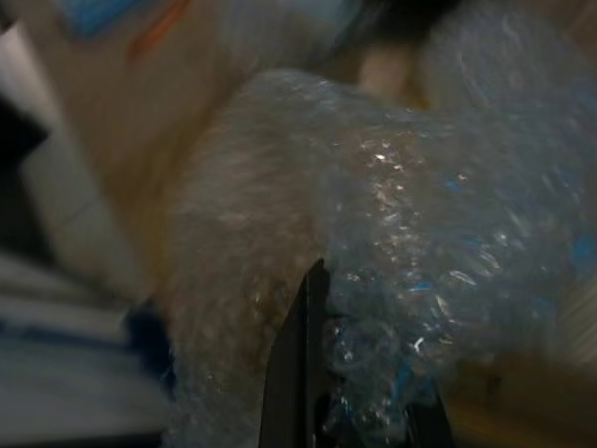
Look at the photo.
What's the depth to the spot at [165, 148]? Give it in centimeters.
The spot at [165, 148] is at a depth of 26 centimeters.

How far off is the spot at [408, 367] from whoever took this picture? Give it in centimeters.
The camera sees the spot at [408, 367] at a depth of 7 centimeters.

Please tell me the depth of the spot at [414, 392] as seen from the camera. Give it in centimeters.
The spot at [414, 392] sits 7 centimeters from the camera.

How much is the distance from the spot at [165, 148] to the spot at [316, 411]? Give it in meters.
The real-world distance between the spot at [165, 148] and the spot at [316, 411] is approximately 0.23 meters.

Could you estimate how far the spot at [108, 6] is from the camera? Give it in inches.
The spot at [108, 6] appears at a camera distance of 13 inches.

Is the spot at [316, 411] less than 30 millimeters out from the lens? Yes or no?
No.

